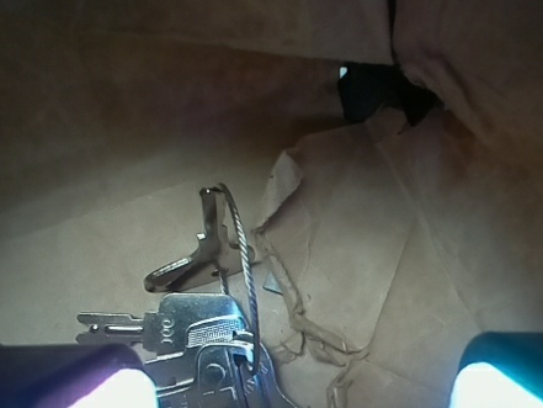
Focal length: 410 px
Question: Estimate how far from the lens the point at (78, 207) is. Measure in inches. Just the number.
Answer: 5.3

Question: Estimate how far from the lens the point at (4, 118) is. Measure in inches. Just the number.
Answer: 5.0

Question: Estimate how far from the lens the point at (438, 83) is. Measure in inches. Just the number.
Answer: 3.8

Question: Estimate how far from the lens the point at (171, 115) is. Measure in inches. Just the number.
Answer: 5.6

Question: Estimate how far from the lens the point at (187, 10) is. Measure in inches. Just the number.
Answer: 3.8

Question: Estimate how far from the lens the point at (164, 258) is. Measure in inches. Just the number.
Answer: 5.1

